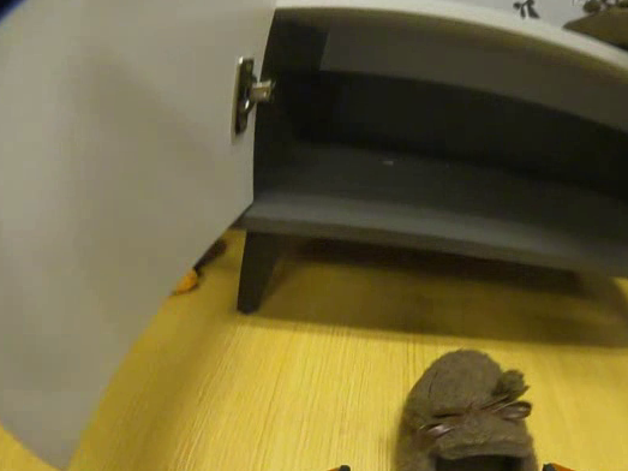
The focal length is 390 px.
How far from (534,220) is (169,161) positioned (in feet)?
1.036

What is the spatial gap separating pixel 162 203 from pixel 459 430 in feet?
0.676

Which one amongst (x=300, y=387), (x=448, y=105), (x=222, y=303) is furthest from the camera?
(x=448, y=105)

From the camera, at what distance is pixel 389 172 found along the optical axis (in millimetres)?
424

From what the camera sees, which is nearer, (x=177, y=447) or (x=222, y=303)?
(x=177, y=447)

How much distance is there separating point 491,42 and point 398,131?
0.278 meters

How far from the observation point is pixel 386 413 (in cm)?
25.7

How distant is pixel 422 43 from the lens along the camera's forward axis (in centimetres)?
46.3

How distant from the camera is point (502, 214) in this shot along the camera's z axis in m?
0.331

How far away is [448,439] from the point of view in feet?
0.527

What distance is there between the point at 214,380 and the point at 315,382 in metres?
0.087

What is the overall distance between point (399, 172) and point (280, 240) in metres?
0.168

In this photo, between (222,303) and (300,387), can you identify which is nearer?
(300,387)

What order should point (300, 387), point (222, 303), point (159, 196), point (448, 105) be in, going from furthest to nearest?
1. point (448, 105)
2. point (222, 303)
3. point (300, 387)
4. point (159, 196)

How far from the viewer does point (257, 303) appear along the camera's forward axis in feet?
1.225

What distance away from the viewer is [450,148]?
530 mm

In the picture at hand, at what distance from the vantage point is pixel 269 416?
26.2 centimetres

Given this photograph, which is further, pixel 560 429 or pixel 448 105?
pixel 448 105

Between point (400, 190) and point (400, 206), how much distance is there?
0.042m

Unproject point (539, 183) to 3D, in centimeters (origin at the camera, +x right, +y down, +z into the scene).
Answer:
(29.0, -9.1, 44.6)

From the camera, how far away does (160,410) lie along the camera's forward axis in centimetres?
26.7

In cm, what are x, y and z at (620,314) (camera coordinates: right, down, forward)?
(37.4, 10.0, 35.5)

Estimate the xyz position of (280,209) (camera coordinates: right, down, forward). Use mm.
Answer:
(-29, -25, 322)
